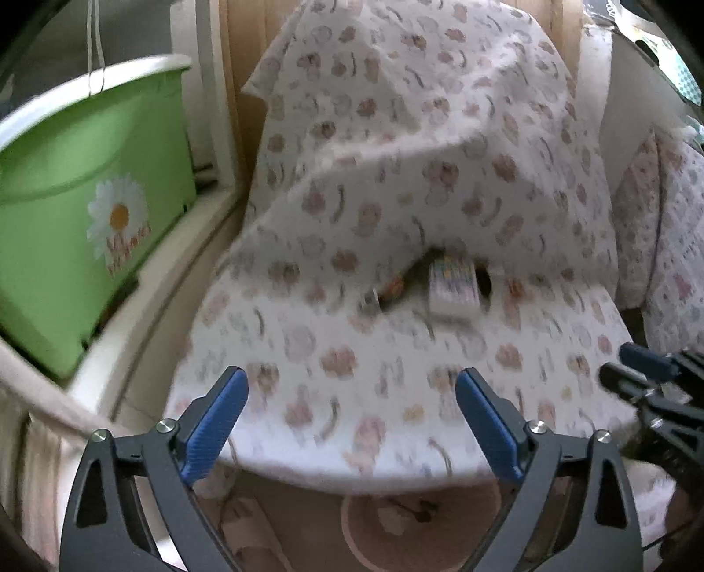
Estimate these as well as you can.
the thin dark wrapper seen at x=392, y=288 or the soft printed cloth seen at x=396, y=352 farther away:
The thin dark wrapper.
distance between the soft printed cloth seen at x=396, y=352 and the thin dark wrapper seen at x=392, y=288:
2.8 inches.
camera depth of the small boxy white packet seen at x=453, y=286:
10.2 inches.
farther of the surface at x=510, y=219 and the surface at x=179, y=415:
The surface at x=510, y=219.
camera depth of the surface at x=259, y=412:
7.9 inches.
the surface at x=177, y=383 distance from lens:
8.4 inches.
